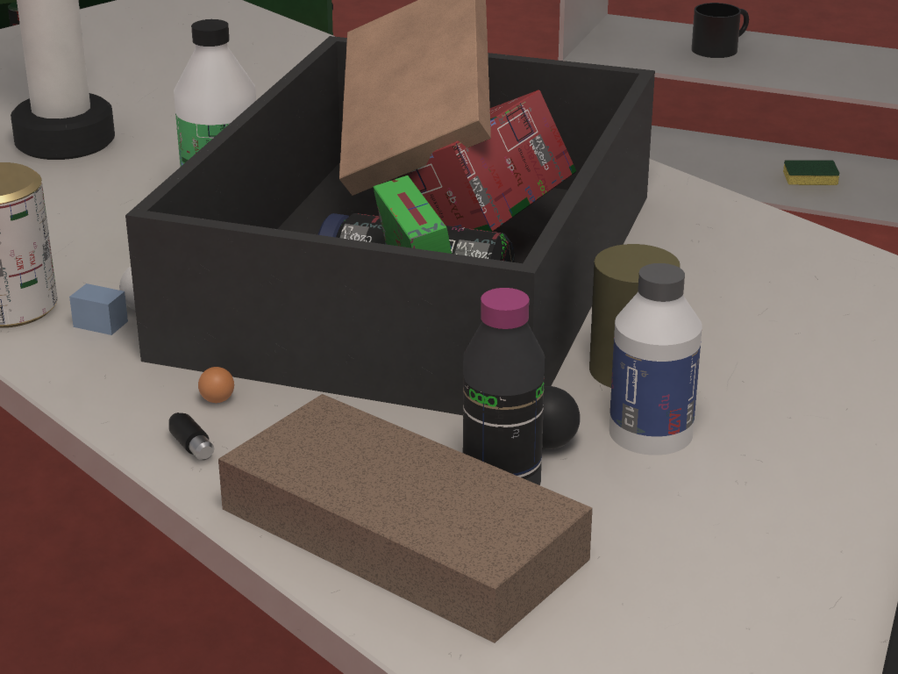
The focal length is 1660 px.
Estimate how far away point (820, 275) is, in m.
1.353
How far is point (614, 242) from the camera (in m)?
1.360
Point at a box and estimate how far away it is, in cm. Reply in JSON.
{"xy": [497, 168], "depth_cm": 129.8}
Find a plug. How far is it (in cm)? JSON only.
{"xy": [190, 435], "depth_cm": 111.4}
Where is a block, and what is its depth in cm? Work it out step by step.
Location: (98, 309)
Opposite edges: (70, 303), (126, 314)
Size in the image = sqrt((126 - 70)^2 + (314 - 303)^2) = 57 px
Actual size: about 4.3 cm
Depth = focal length * actual size / size in the image = 1660 * 4.3 / 57 = 125.2 cm
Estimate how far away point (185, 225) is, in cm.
116.1
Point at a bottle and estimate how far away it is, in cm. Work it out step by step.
Location: (504, 387)
Opposite edges: (503, 288), (503, 469)
Size in the image = 469 - 288 = 181 px
Actual size: about 11.8 cm
Depth = focal length * actual size / size in the image = 1660 * 11.8 / 181 = 108.2 cm
